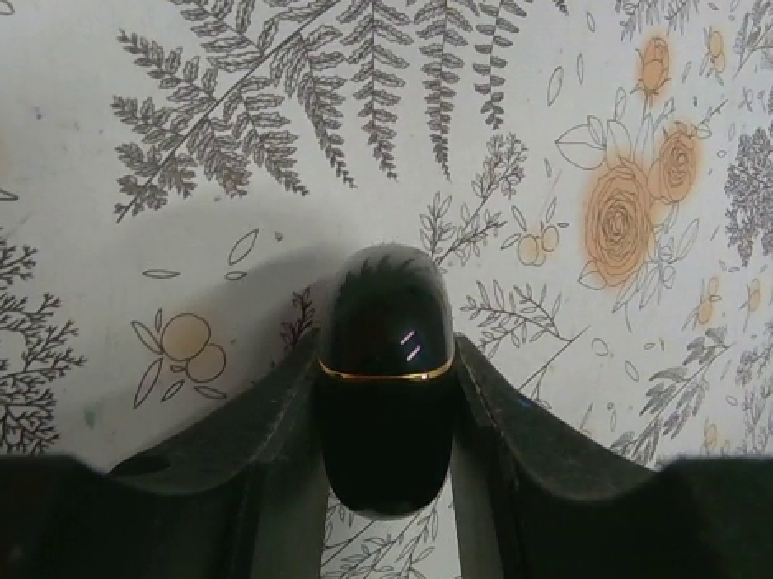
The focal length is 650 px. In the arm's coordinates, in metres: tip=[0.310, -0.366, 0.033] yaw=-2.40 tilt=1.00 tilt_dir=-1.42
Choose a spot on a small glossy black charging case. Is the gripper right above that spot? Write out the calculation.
Small glossy black charging case: pixel (386, 362)
Going straight down, the gripper lands at: (358, 338)
Error right in the picture ≈ -0.026 m, ignoring height (the point only appears right of the landing spot because of the viewpoint)
Error up in the picture ≈ 0.006 m, ignoring height (the point only appears below the landing spot because of the viewpoint)
Picture right, in the arm's axes = (cos(yaw), sin(yaw)) = (cos(-2.40), sin(-2.40)) = (-0.737, -0.675)
Picture up, in the arm's axes = (-sin(yaw), cos(yaw)) = (0.675, -0.737)
Move = error right × picture right + error up × picture up = -0.026 × (-0.737, -0.675) + 0.006 × (0.675, -0.737) = (0.023, 0.013) m
New position = tip + move = (0.310, -0.366) + (0.023, 0.013) = (0.333, -0.353) m
Distance to move = √(0.023² + 0.013²) = 0.026 m
Lined up (within 0.02 m)? 0.026 ≥ 0.02, so no
